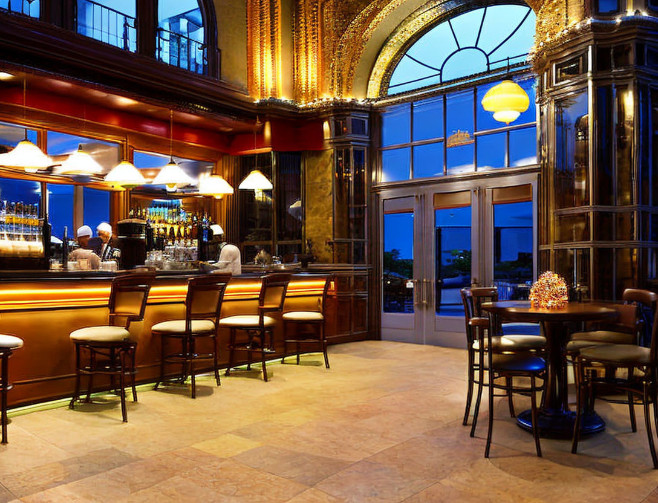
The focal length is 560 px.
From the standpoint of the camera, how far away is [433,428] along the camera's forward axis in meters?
4.28

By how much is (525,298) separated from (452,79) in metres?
3.47

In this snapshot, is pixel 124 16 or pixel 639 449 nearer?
pixel 639 449

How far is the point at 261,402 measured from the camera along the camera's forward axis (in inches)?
201

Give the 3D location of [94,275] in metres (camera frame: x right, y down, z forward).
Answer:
(-2.17, 0.22, 5.16)

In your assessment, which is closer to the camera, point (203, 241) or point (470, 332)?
point (470, 332)

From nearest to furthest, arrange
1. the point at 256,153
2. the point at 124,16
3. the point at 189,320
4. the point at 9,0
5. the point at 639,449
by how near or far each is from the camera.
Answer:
1. the point at 639,449
2. the point at 189,320
3. the point at 9,0
4. the point at 124,16
5. the point at 256,153

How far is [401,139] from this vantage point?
9.02 meters

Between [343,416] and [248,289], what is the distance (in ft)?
8.43

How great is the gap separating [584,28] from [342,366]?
4.63 m

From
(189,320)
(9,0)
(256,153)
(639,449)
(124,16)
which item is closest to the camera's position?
(639,449)

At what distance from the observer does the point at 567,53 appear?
6.06 m

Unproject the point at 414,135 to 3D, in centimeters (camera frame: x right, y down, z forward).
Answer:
(135, -184, 881)

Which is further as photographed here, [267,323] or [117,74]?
[117,74]

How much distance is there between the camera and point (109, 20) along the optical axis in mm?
7625

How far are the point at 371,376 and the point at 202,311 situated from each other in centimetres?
204

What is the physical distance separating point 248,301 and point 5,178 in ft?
12.3

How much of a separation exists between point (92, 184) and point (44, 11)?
251 centimetres

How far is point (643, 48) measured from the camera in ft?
18.8

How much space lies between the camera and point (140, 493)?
3088mm

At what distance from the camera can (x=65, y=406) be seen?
491cm

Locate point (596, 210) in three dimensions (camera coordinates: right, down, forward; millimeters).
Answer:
(2778, -424, 5797)

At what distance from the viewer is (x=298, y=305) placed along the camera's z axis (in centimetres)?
758
